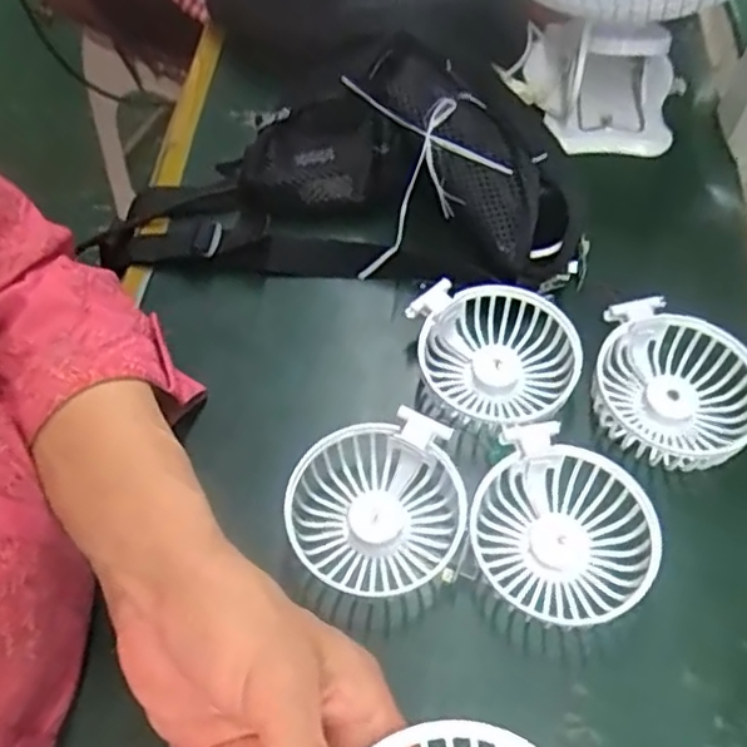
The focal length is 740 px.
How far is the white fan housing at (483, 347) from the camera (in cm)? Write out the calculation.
Endpoints: (416, 355), (583, 355)
Actual size ~ 9.7 cm
Size in pixels = 583 - 416 = 167 px
Distance from the camera = focal length * actual size / size in pixels = 740 * 9.7 / 167 = 43.0 cm
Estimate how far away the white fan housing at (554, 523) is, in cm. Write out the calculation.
Endpoints: (557, 422), (557, 626)
Actual size ~ 10.3 cm
Size in pixels = 626 - 422 = 204 px
Distance from the camera = focal length * actual size / size in pixels = 740 * 10.3 / 204 = 37.4 cm
